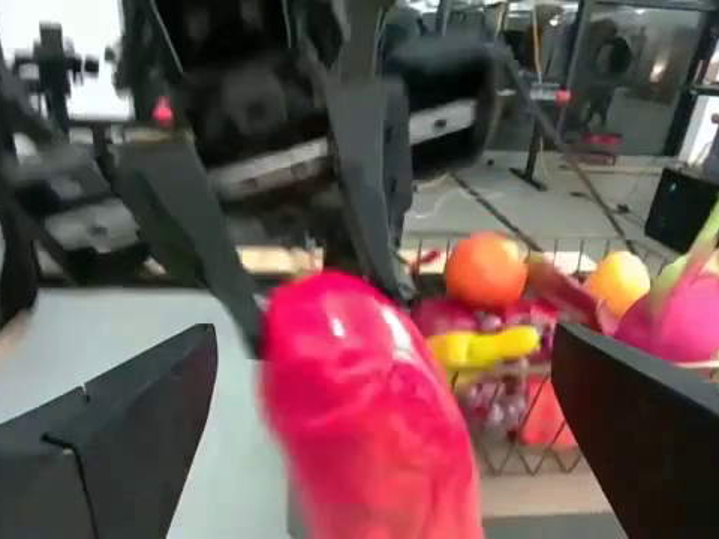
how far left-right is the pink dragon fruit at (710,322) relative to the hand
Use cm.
right 22.7 cm
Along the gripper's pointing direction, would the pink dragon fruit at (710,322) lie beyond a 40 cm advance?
no
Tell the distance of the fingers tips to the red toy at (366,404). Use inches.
0.6 in
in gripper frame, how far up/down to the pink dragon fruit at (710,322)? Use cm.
down 9.2 cm
